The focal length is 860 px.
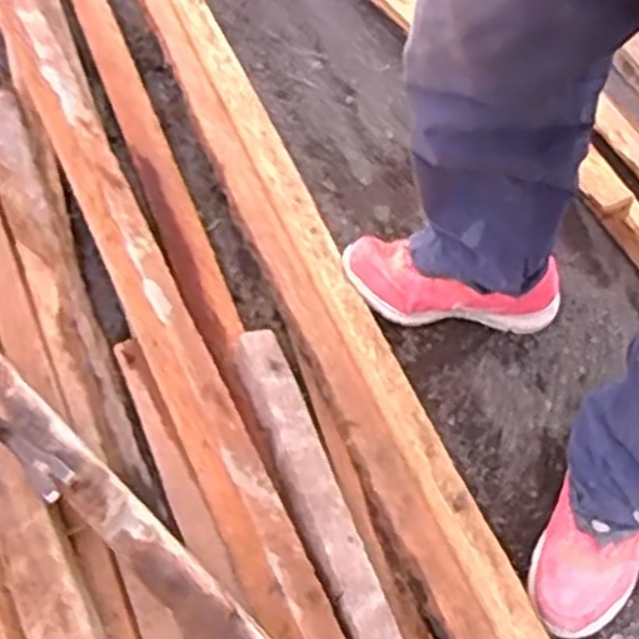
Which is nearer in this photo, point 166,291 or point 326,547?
point 326,547

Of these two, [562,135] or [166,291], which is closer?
[562,135]

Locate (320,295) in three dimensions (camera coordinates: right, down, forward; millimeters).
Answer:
(5, -26, 1004)

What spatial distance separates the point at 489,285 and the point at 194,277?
0.369 meters

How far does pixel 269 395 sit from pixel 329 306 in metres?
0.135

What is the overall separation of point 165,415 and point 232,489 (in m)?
0.126

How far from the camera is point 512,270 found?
90.9 cm

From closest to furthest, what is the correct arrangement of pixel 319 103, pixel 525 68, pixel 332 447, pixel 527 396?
pixel 525 68, pixel 332 447, pixel 527 396, pixel 319 103

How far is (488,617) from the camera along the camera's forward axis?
0.801 m

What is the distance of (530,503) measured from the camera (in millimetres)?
937

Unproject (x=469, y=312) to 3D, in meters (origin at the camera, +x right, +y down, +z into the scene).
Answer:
(0.185, -0.009, 1.043)

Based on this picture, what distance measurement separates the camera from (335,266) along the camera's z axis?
1.042 m

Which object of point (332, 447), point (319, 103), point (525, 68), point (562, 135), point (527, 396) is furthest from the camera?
point (319, 103)

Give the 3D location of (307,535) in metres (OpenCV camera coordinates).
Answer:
(-0.010, 0.210, 0.832)

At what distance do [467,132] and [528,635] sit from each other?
0.475 meters

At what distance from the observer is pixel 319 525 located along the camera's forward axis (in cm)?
83.9

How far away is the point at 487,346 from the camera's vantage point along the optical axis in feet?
3.420

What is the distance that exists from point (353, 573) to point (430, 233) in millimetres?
390

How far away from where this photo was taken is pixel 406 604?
2.743 ft

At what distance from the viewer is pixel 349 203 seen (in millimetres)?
1186

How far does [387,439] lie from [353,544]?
0.120m

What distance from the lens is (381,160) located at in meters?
1.234

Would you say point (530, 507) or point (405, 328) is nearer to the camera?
point (530, 507)
